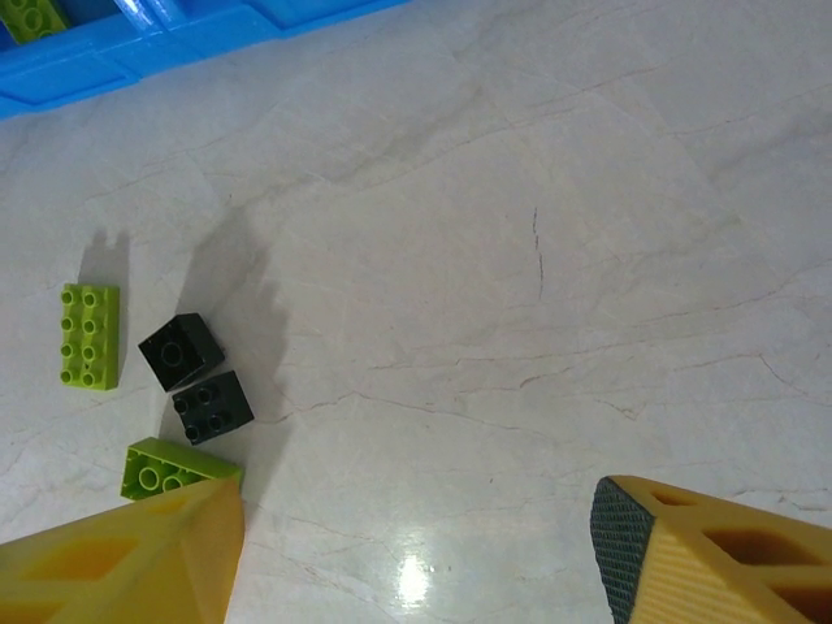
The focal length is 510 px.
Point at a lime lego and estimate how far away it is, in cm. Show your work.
Pixel: (169, 468)
Opposite edges: (124, 471), (221, 457)
Size in pixels = √((221 - 124)² + (471 - 457)²) = 98 px
Actual size ≈ 5.4 cm
Distance from the camera = focal length · actual size / size in pixels = 510 · 5.4 / 98 = 28.1 cm
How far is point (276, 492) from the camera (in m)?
0.299
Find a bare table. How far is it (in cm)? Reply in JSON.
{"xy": [546, 260], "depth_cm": 25.8}
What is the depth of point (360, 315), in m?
0.280
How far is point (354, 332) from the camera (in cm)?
28.1
